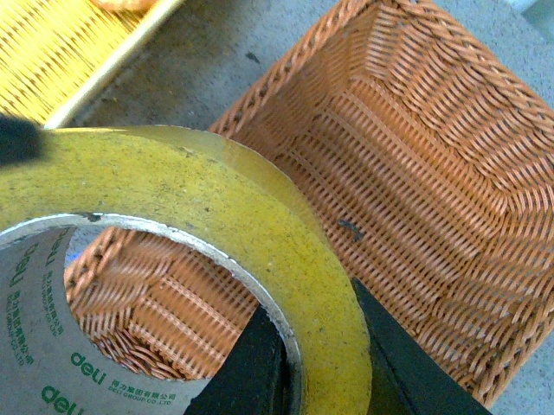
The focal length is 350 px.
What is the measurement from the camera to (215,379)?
0.205ft

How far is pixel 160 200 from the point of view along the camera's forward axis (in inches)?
2.50

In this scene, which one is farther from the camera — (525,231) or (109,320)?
(525,231)

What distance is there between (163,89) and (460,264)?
274 millimetres

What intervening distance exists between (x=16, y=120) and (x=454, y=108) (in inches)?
10.85

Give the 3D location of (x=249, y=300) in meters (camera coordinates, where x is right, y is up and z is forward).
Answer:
(-0.020, -0.065, 0.253)

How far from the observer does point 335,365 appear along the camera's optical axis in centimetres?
7.2

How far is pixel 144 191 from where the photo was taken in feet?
0.21

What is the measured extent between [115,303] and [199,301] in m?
0.06

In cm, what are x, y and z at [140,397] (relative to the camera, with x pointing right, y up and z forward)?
(-4.8, -6.5, 11.9)

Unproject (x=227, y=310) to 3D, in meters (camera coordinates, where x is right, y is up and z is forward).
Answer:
(-0.036, -0.072, 0.250)

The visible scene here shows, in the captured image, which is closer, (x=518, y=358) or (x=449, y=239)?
(x=518, y=358)

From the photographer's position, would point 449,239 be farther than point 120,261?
Yes

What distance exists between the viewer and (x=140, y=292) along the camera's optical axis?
0.24 metres

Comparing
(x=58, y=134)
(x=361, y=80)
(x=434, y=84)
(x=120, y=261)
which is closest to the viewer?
(x=58, y=134)

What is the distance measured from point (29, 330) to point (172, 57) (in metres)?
0.24

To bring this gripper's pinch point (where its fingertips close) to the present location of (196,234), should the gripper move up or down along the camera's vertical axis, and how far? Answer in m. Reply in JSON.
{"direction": "up", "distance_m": 0.018}

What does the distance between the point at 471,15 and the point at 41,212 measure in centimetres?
36.9

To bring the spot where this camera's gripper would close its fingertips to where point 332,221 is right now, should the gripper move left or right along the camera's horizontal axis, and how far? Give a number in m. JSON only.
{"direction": "right", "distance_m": 0.035}

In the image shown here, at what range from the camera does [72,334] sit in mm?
116

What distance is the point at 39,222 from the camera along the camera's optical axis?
6.5 centimetres

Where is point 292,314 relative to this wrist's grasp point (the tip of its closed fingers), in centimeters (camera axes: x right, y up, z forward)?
(-0.5, 0.2, -3.0)

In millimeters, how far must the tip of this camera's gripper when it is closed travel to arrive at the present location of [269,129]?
160

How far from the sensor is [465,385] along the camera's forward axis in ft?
0.72

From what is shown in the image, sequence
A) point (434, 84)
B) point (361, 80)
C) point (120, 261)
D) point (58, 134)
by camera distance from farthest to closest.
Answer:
point (361, 80), point (434, 84), point (120, 261), point (58, 134)

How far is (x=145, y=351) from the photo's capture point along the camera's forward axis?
9.38 inches

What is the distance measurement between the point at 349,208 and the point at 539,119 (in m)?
0.14
